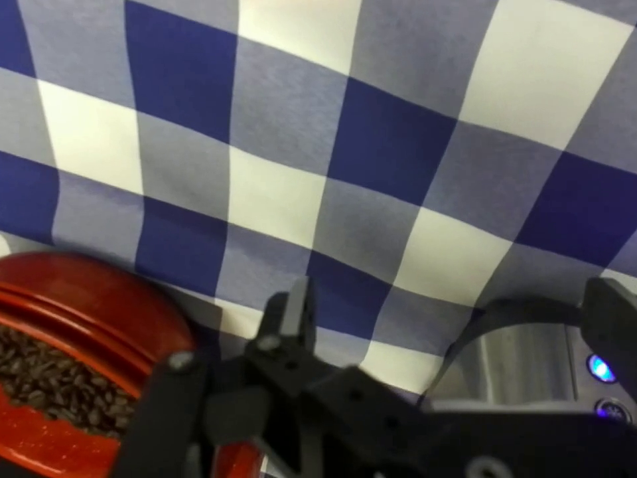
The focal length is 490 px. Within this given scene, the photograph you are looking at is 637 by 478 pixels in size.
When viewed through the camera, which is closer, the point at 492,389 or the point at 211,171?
the point at 492,389

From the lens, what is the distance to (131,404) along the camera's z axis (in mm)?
275

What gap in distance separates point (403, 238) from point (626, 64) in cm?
9.9

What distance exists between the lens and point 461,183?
0.180 metres

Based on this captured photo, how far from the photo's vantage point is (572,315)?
0.619 feet

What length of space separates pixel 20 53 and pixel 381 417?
7.49 inches

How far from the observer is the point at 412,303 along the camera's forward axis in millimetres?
226

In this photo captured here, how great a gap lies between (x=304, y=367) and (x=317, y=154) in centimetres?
10.0

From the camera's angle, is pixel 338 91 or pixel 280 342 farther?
pixel 338 91

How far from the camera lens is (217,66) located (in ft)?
0.570

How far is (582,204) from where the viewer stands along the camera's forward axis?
17.3 cm

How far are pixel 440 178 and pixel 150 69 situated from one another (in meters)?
0.113

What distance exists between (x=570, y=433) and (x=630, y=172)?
0.113 m

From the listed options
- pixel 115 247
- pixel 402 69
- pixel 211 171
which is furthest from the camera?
pixel 115 247

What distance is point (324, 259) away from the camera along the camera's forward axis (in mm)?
221

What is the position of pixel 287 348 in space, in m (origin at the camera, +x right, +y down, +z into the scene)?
(-0.007, 0.026, 0.116)

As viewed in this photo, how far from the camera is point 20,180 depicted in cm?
23.5

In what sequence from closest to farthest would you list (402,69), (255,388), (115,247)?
1. (255,388)
2. (402,69)
3. (115,247)

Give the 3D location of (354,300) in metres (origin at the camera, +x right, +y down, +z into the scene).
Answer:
(0.018, 0.030, 0.234)

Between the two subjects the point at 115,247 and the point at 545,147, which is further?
the point at 115,247

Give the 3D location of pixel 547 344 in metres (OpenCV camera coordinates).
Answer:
(0.087, 0.040, 0.179)

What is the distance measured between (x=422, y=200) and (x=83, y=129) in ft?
0.462

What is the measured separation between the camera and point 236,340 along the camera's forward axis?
0.279 meters
